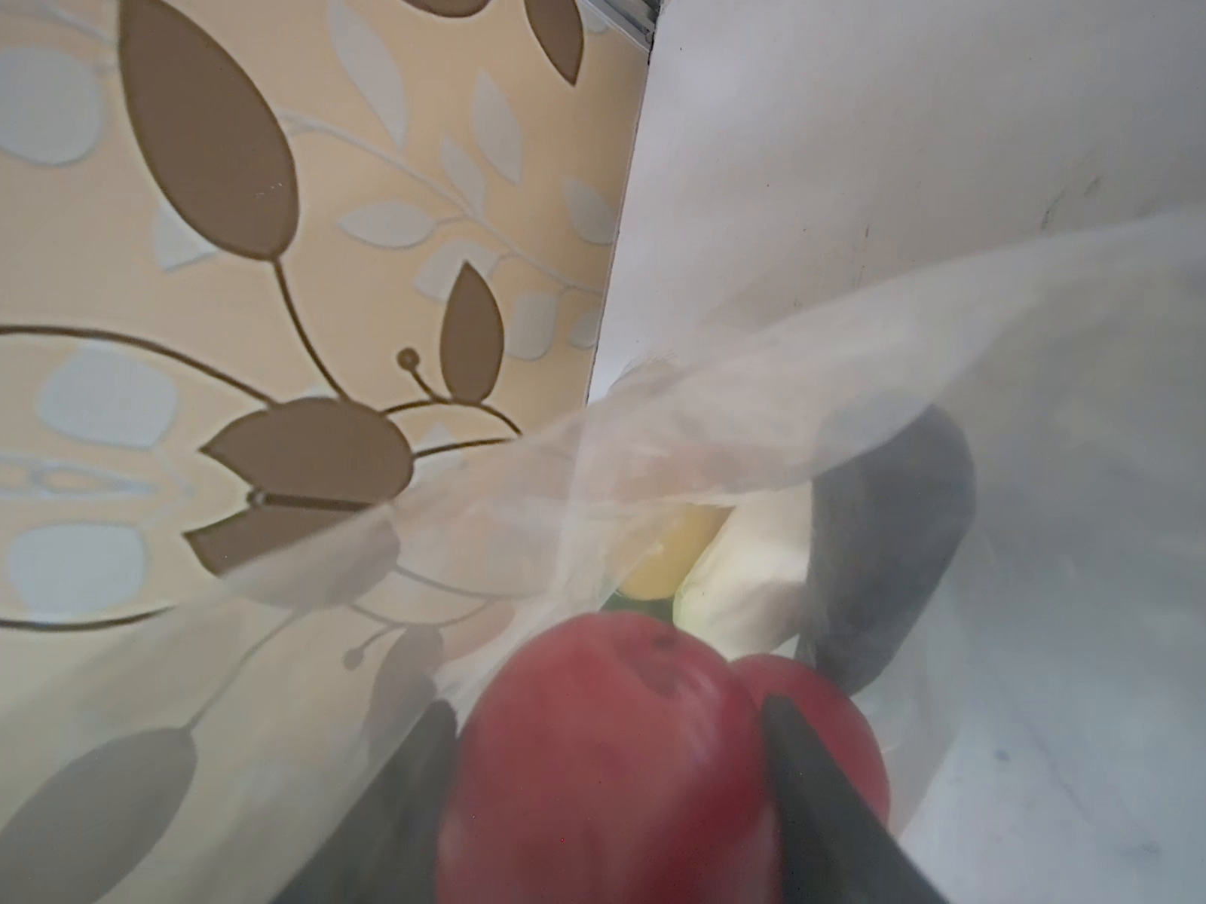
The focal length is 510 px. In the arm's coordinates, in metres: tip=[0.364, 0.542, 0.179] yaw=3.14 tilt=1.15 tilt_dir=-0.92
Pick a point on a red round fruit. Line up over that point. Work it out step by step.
Red round fruit: at (612, 792)
Where the gripper would land: (966, 680)
Gap right in the picture: about 0.021 m, ignoring height (the point only appears left of the landing spot because of the viewpoint)
Gap up in the picture: about -0.004 m
Picture right, in the arm's axes = (cos(yaw), sin(yaw)) = (cos(3.14), sin(3.14)) = (-1.000, 0.002)
Picture up, in the arm's axes = (-sin(yaw), cos(yaw)) = (-0.002, -1.000)
Move = gap right * picture right + gap up * picture up = 0.021 * (-1.000, 0.002) + (-0.004) * (-0.002, -1.000) = (-0.021, 0.004) m
Goal = tip + move = (0.364, 0.542) + (-0.021, 0.004) = (0.343, 0.546) m
Distance to move = sqrt((-0.021)^2 + 0.004^2) = 0.021 m
Already lined up (within 0.02 m)? 0.021 >= 0.02, so no
